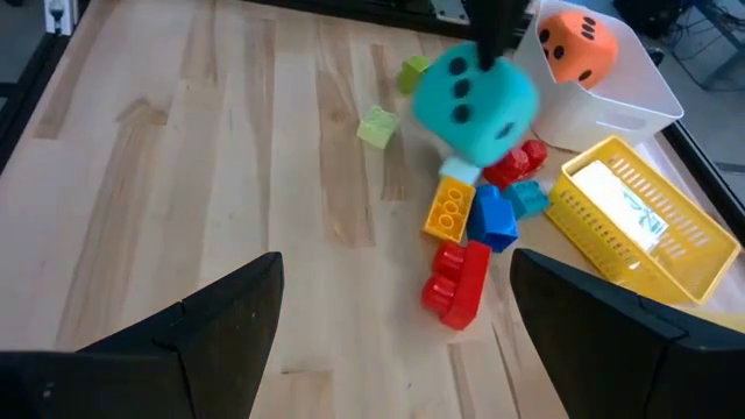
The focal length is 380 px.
Question: Which way, right or left in the camera's view, would the pale green brick at (378, 123) move if kicked on the side turned away from the blue brick at (492, 225)?
Answer: Right.

Question: If the wrist camera were aimed at the pale green brick at (378, 123), which way should it pan to aim at the blue brick at (492, 225), left or right?
Answer: Right.

Question: Holding the gripper still, which way must the teal die at (474, 105) be shifted, right or left as the camera sees it, to end up at the gripper?
Answer: Left.

Question: If this photo were flipped upside down, would the teal die at (474, 105) appear below the blue brick at (492, 225)?
Answer: Yes.

